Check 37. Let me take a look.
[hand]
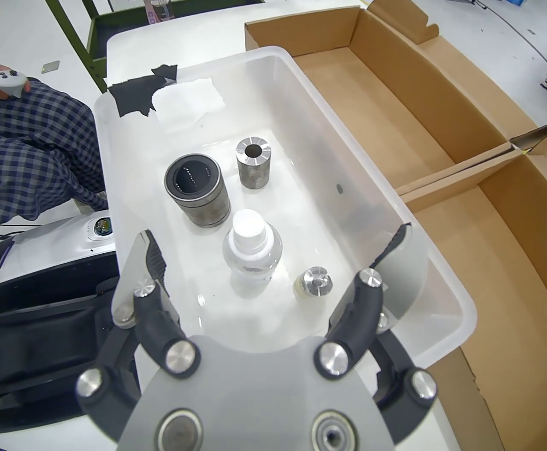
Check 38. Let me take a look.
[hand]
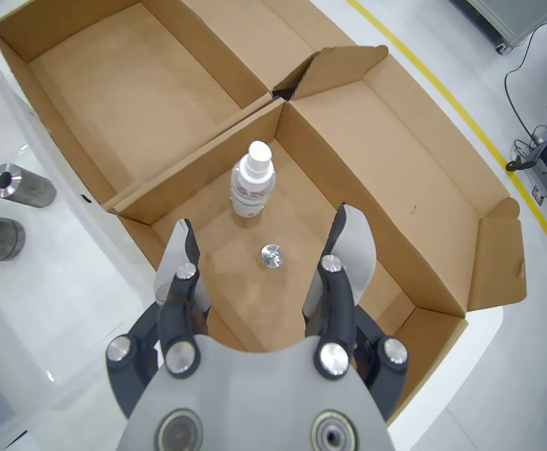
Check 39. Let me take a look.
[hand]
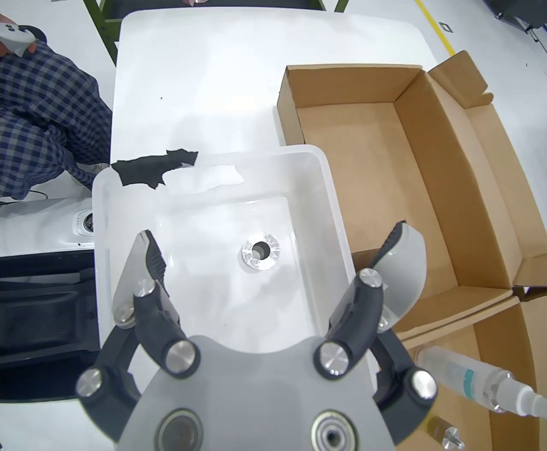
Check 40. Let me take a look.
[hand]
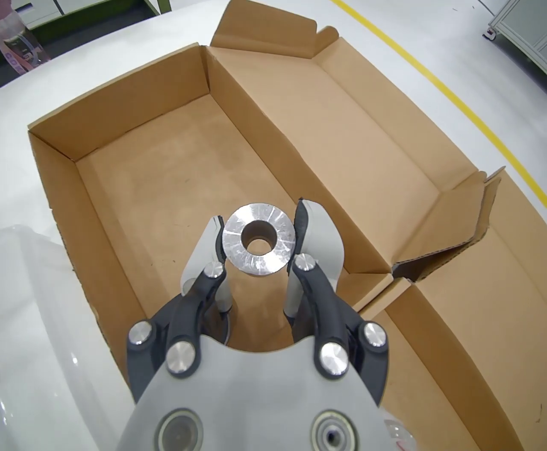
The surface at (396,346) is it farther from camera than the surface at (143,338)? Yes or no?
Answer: Yes
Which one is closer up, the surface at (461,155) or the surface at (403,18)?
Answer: Of the surface at (461,155) and the surface at (403,18), nearest the camera position is the surface at (461,155).
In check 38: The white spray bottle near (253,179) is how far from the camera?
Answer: The white spray bottle near (253,179) is at a depth of 6.0 inches.
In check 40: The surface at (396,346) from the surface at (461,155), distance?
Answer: The distance separating the surface at (396,346) and the surface at (461,155) is roughly 10.9 inches.
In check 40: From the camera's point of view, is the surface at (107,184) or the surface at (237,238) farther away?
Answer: Of the surface at (237,238) and the surface at (107,184), the more distant from the viewpoint is the surface at (107,184).
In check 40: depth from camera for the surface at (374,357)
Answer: The z-distance from the camera to the surface at (374,357) is 2.4 inches.
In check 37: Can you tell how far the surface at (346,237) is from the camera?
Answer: The z-distance from the camera to the surface at (346,237) is 8.4 inches.
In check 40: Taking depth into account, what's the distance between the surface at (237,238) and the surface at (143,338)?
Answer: The actual distance between the surface at (237,238) and the surface at (143,338) is close to 2.2 inches.
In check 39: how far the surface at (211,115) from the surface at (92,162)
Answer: The distance of the surface at (211,115) from the surface at (92,162) is about 21.1 inches.
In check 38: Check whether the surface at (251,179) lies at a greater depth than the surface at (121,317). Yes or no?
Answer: No
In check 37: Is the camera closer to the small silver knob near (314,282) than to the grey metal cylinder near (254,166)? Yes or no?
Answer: Yes
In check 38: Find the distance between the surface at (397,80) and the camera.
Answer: Measured from the camera, the surface at (397,80) is 12.5 inches away.
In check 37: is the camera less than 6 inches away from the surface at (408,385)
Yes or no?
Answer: Yes
